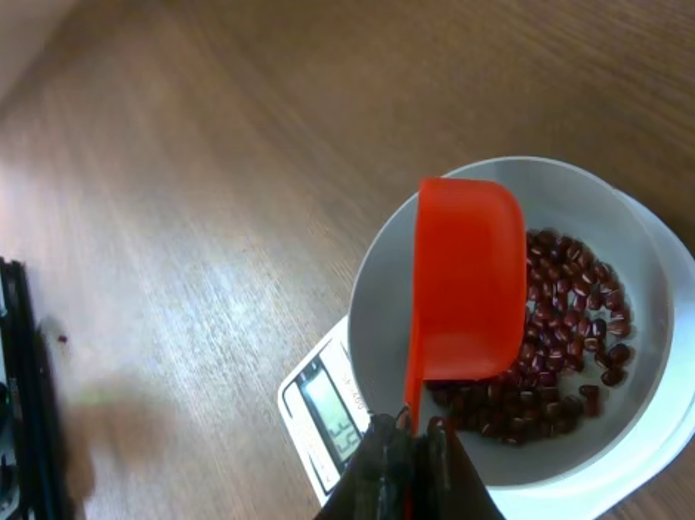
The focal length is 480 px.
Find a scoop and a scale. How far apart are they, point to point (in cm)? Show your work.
Scoop: pixel (468, 324), depth ≈ 11.4 cm
Scale: pixel (323, 406), depth ≈ 27.3 cm
Difference in the image plane ≈ 9.4 cm
Depth difference = 27.3 - 11.4 = 15.9 cm
Straight-line distance = √(difference in the image plane² + depth difference²) = √(9.4² + 15.9²) = 18.5 cm
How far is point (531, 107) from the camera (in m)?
0.294
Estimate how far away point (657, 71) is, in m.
0.264
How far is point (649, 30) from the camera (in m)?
0.273
